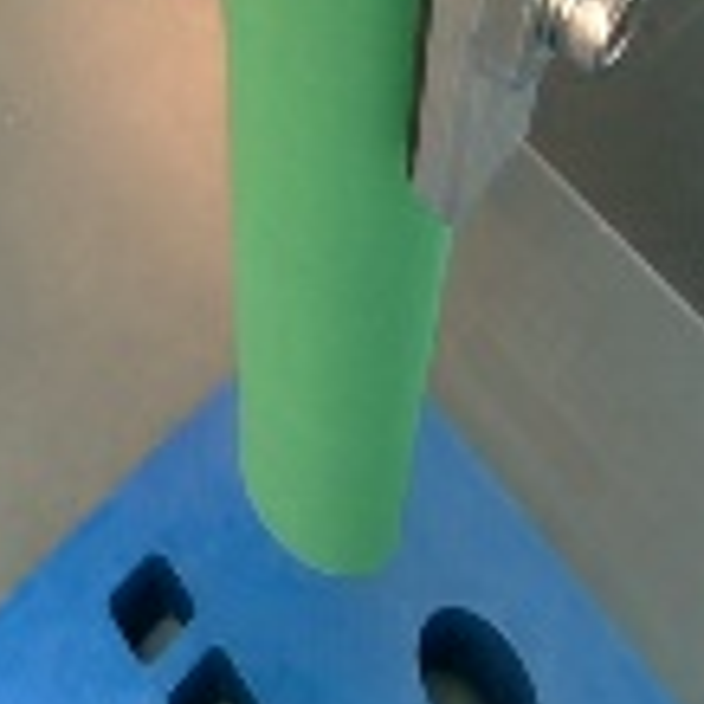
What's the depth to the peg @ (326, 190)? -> 14.6 centimetres
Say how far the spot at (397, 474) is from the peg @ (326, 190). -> 7.2 centimetres
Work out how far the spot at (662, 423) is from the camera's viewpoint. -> 43.4 centimetres
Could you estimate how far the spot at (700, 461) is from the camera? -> 42.8 centimetres
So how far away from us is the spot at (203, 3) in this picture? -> 51.1 centimetres
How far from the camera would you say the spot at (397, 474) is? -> 20.7 centimetres
